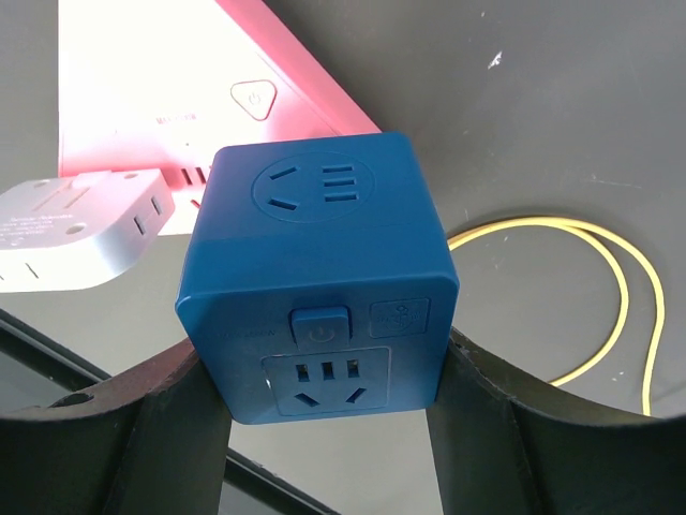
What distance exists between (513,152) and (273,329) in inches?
5.41

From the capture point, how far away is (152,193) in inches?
5.93

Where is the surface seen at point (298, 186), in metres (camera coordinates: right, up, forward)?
(-0.011, 0.019, 0.105)

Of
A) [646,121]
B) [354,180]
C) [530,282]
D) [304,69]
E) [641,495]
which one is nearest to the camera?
[641,495]

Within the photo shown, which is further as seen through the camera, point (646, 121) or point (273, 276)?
point (646, 121)

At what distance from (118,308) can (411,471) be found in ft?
0.749

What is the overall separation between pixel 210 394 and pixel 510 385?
7.1 centimetres

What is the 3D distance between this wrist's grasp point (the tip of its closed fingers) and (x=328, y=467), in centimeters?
21.2

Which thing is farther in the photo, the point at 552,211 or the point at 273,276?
the point at 552,211

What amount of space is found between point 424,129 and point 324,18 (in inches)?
2.32

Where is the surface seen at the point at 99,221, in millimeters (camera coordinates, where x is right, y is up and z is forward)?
(-76, 12, 130)

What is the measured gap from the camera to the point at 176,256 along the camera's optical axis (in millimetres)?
231

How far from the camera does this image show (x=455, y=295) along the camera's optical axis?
87 millimetres

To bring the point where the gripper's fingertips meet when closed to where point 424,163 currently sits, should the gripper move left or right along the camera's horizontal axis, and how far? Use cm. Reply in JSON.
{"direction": "right", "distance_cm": 4.0}

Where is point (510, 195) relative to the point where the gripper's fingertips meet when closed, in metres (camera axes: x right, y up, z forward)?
(0.079, 0.049, 0.038)

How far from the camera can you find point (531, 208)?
0.618 ft

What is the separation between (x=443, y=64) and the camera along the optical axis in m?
0.164

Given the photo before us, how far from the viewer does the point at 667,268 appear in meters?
0.194

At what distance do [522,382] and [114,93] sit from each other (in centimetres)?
15.6

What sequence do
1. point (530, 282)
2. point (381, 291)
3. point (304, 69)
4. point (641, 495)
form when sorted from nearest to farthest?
point (641, 495) → point (381, 291) → point (304, 69) → point (530, 282)

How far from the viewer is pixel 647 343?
0.216 m

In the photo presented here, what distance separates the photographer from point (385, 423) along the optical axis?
27.8 cm

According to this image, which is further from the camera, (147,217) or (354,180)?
(147,217)

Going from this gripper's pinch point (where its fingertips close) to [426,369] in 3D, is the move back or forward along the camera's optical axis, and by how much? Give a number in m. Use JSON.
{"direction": "back", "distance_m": 0.044}

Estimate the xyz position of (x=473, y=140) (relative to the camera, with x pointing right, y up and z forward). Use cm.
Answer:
(5.5, 5.1, 17.7)

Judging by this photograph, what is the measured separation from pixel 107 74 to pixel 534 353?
23.5 centimetres

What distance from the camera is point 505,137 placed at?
17.5 centimetres
